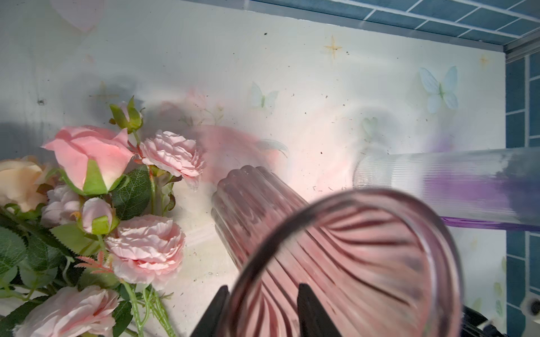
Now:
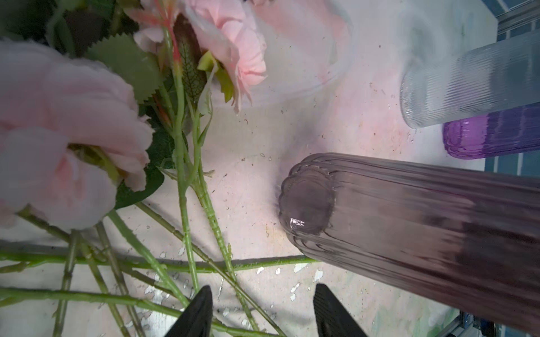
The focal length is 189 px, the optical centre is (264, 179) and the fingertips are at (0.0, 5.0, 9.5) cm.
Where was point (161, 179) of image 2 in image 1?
[131, 317]
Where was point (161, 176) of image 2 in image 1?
[130, 315]
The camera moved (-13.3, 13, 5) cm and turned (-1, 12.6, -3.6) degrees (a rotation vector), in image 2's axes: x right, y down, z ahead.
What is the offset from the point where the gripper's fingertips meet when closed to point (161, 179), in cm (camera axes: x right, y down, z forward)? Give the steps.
Match in image 1: (131, 317)
Lens distortion: small, but non-square pixels can throw off triangulation
Depth ≈ 12.8 cm
Right of the camera = (x - centre x) · depth / focal length = (161 - 264) · 12.8 / 189 = -7.0 cm
Down from the camera = (y - centre y) · depth / focal length = (179 - 179) · 12.8 / 189 = 0.0 cm
Offset = (right, down, depth) - fingertips = (-7.0, 0.0, 12.8) - (0.0, 5.0, 9.5) = (-7.0, -5.0, 3.3) cm
Between the fingers? no
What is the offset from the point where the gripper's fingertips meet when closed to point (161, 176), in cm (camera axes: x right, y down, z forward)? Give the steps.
Match in image 1: (130, 315)
Lens distortion: small, but non-square pixels can throw off triangulation
Depth ≈ 12.9 cm
Right of the camera = (x - centre x) · depth / focal length = (161 - 264) · 12.9 / 189 = -7.0 cm
Down from the camera = (y - centre y) · depth / focal length = (176 - 179) · 12.9 / 189 = -0.2 cm
Offset = (right, down, depth) - fingertips = (-7.0, -0.2, 12.9) - (0.0, 5.0, 9.5) = (-7.0, -5.2, 3.4) cm
Between the fingers? no
